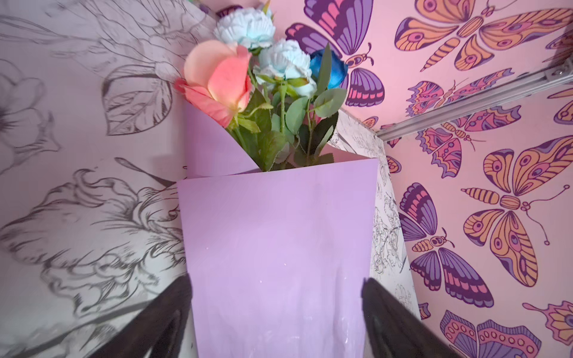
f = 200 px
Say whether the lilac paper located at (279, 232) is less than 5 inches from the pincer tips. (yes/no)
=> yes
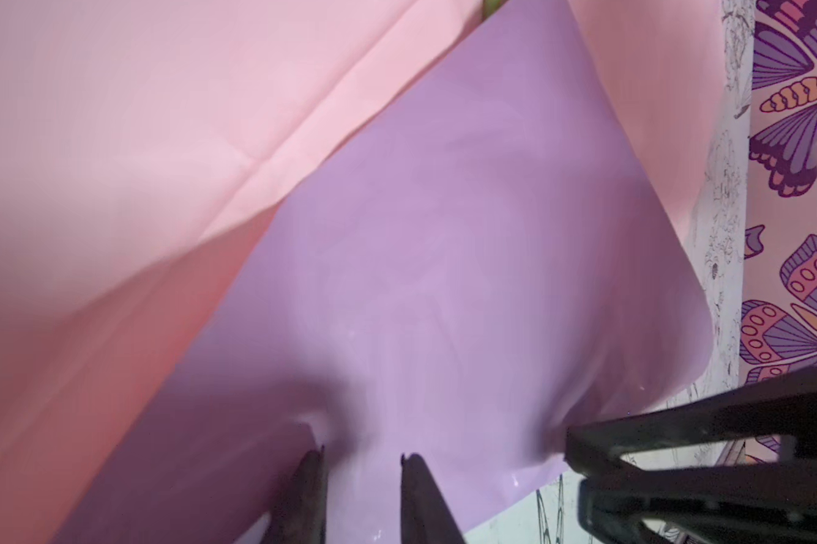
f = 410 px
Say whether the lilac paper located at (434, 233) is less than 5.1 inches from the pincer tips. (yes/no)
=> yes
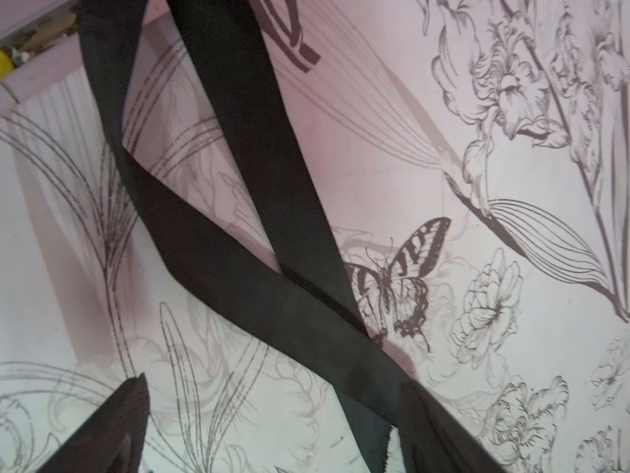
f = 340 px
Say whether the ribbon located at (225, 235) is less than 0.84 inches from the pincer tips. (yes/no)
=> no
